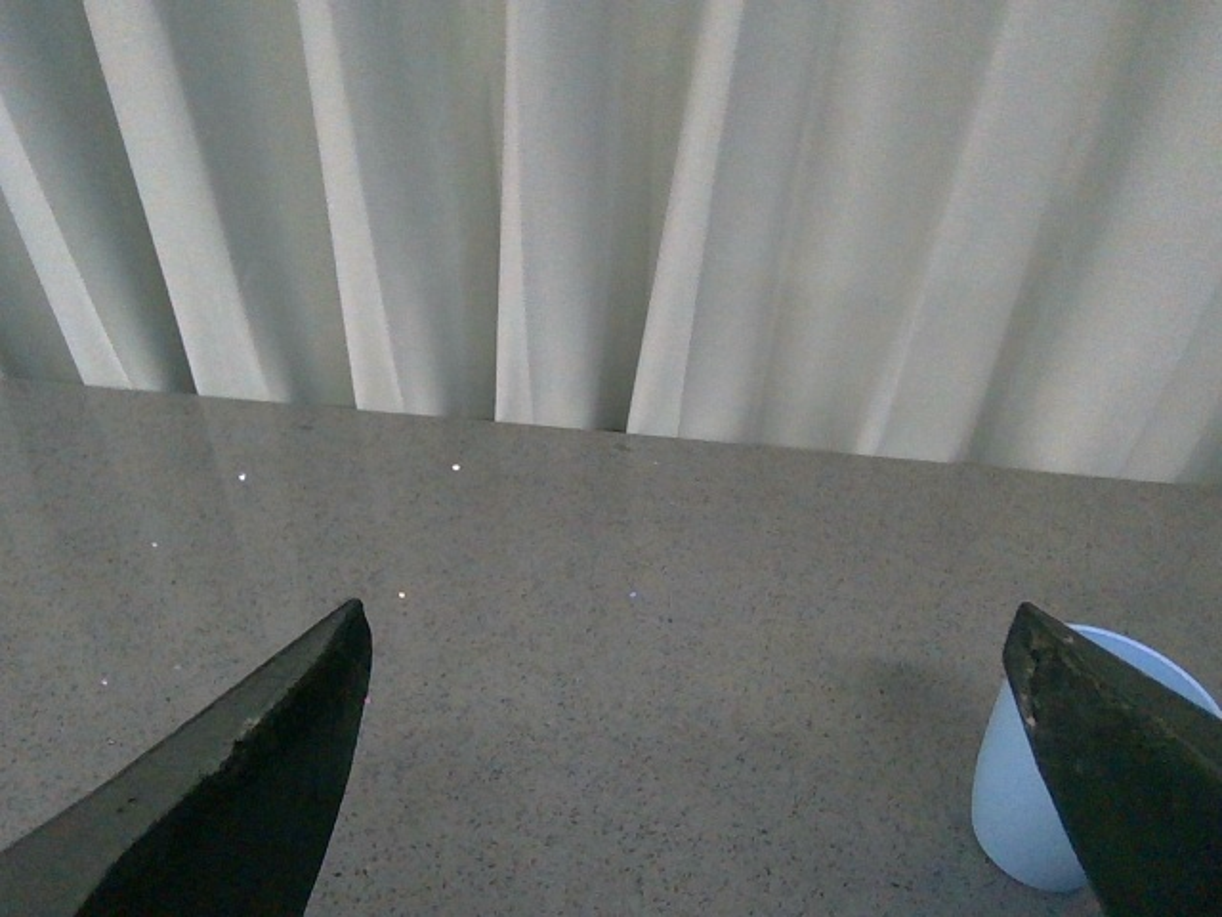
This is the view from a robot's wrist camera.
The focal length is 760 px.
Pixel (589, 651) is 0.0 cm above the table.
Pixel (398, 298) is 11.8 cm above the table.
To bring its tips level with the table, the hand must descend 26.6 cm.
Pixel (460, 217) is 17.6 cm above the table.
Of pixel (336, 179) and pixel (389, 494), pixel (389, 494) is lower.
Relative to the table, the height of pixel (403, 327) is 9.2 cm.
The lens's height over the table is 33.8 cm.
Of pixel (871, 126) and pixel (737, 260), pixel (871, 126) is higher.
